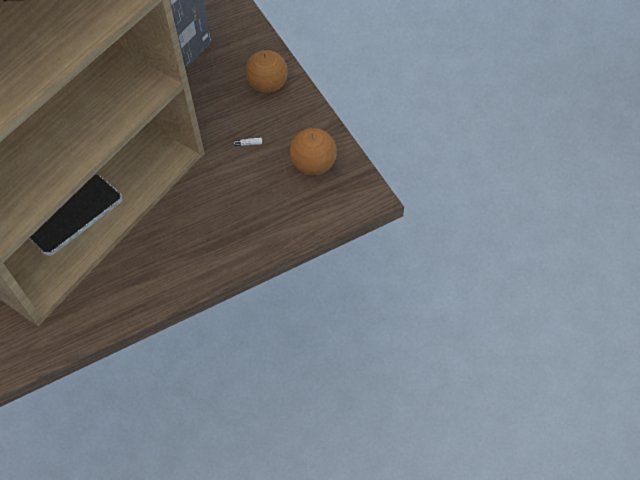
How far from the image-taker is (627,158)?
7.911 ft

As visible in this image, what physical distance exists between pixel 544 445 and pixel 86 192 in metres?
1.305

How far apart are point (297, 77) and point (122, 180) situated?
1.151ft

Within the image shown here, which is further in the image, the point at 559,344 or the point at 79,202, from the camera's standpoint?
the point at 559,344

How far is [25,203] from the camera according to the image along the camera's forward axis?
1017mm

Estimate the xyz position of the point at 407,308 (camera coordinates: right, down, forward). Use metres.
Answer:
(0.239, 0.187, 2.154)

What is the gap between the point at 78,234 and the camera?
117.9 centimetres

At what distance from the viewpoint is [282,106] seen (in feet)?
4.344

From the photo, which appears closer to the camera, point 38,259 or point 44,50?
point 44,50

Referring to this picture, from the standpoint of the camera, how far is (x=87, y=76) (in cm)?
113.4

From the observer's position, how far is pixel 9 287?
101.8 centimetres

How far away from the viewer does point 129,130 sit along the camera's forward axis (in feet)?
3.540

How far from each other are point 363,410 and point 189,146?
995mm

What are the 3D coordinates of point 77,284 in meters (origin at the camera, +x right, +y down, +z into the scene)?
(-0.352, 0.065, 1.147)

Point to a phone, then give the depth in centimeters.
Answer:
[76,215], 119.1 centimeters

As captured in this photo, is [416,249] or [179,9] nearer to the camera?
[179,9]

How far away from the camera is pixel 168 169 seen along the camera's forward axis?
1.244 m

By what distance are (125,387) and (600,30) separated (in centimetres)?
194.6
